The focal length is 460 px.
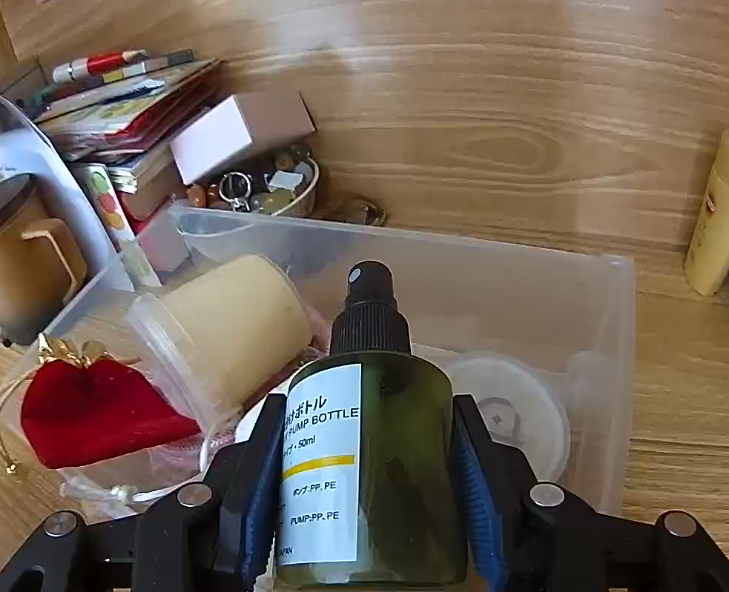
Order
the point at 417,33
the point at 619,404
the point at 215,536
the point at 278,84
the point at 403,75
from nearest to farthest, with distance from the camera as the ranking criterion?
1. the point at 215,536
2. the point at 619,404
3. the point at 417,33
4. the point at 403,75
5. the point at 278,84

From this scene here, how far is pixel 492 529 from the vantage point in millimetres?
70

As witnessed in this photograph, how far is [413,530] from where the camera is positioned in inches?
2.99

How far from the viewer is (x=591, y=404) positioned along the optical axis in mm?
187

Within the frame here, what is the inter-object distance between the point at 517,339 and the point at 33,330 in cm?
34.1

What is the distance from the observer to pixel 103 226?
29.9cm

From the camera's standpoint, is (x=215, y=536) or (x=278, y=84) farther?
(x=278, y=84)

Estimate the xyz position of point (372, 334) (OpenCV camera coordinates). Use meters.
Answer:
(0.002, 0.009, 0.113)

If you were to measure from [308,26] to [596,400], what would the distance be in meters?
0.279

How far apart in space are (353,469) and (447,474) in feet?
0.069

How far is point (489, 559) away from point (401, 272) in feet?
0.522

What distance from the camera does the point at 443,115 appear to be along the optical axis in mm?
280

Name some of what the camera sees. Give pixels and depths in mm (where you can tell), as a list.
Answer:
- dark green spray bottle (374, 471): 82 mm
- cream roll (232, 322): 176 mm
- white round lid (505, 411): 164 mm
- clear plastic bin (595, 322)
- yellow tube (721, 212): 199 mm
- red pouch (90, 411): 165 mm

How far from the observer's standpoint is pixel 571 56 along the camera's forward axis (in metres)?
0.222

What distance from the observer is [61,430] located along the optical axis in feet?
0.480

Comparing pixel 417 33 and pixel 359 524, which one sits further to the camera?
pixel 417 33

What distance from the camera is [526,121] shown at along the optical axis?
261mm

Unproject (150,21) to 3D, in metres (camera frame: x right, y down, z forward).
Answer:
(-0.173, -0.222, 0.293)
